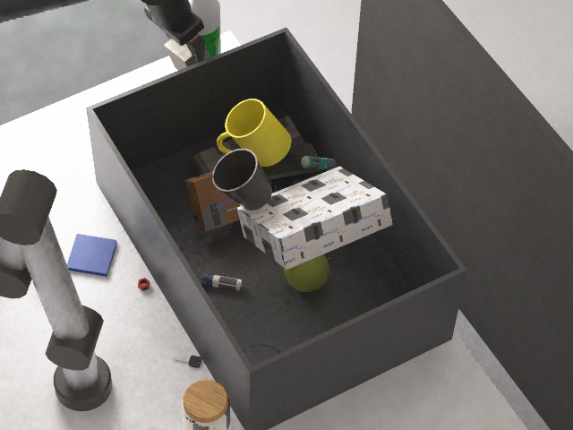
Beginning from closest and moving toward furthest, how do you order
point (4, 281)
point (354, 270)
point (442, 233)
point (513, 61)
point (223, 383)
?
point (4, 281)
point (223, 383)
point (354, 270)
point (442, 233)
point (513, 61)

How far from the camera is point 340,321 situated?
2650mm

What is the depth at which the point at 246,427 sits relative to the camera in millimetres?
2507

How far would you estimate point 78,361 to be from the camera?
2412 mm

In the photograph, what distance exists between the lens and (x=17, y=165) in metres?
2.837

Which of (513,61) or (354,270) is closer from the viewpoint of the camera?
(354,270)

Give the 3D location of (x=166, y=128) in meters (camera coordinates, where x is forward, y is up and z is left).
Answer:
(2.786, 0.159, 0.221)

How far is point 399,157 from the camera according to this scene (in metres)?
3.383

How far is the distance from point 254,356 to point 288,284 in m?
0.181

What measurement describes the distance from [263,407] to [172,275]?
27.8 cm

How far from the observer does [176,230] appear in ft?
9.037

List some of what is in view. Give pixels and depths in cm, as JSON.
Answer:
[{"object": "box", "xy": [316, 217], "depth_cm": 251.8}, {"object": "cup", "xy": [243, 179], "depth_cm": 261.0}]

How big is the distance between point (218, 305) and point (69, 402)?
1.047ft

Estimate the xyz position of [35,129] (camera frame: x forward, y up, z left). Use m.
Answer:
(2.887, 0.163, 0.478)

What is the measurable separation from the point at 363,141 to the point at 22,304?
660 mm

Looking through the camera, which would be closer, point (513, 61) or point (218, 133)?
point (218, 133)

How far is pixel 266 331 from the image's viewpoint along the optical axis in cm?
263.6

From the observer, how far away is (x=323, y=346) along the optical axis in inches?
94.50
